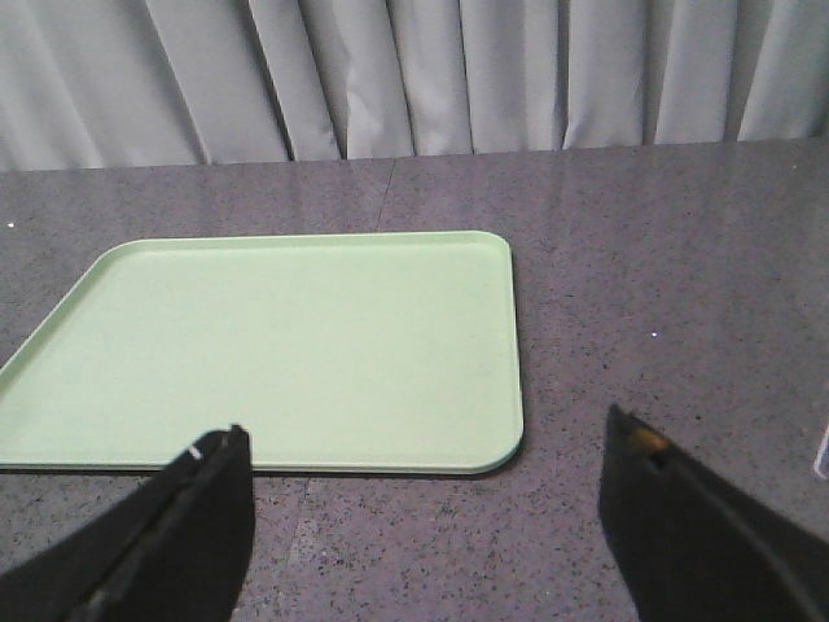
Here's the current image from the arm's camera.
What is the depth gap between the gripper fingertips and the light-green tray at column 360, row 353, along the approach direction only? 0.32 metres.
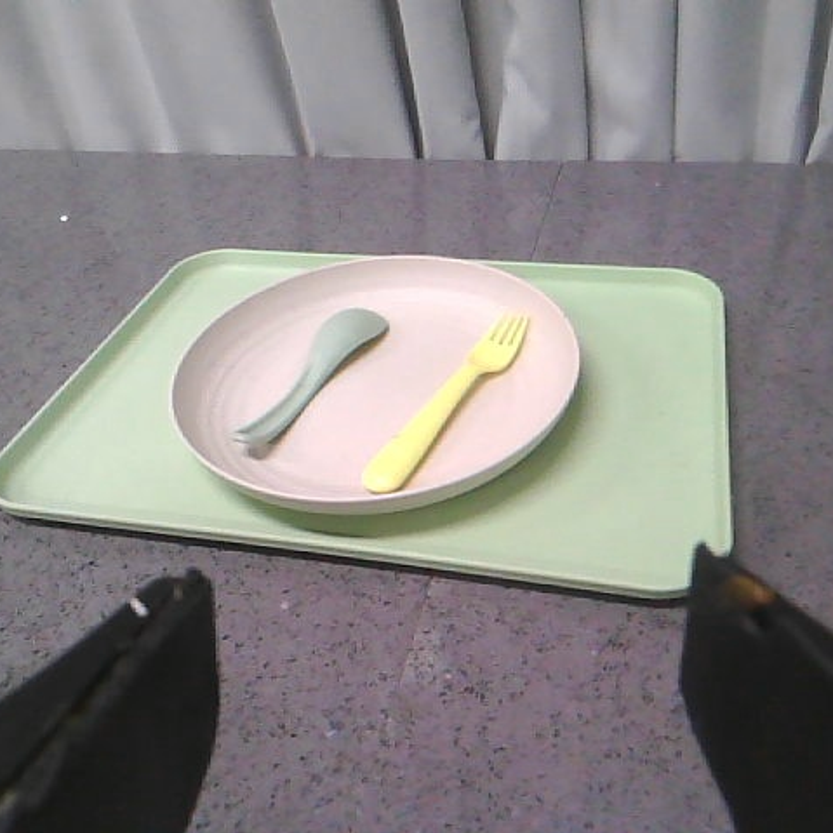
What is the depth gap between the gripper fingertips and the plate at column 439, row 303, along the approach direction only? 0.44 metres.
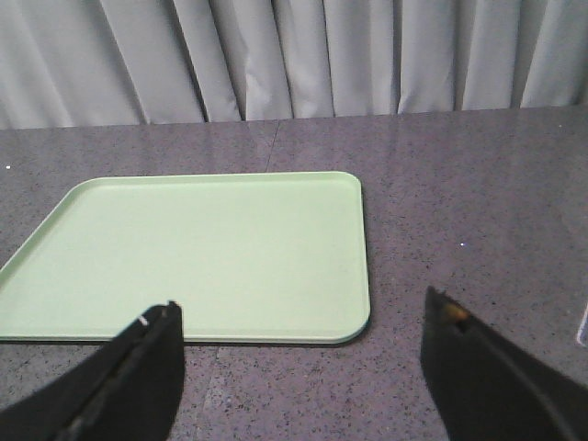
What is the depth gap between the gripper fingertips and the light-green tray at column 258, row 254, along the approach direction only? 0.33 metres.
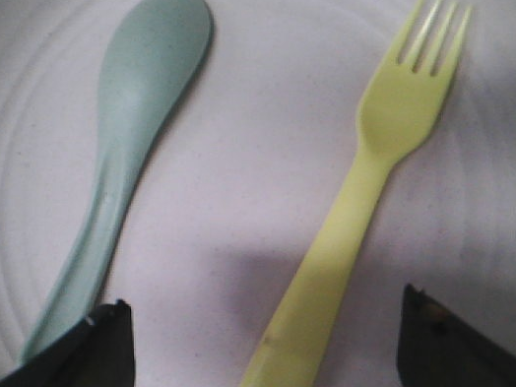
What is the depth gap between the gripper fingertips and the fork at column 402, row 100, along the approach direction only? 0.07 metres.
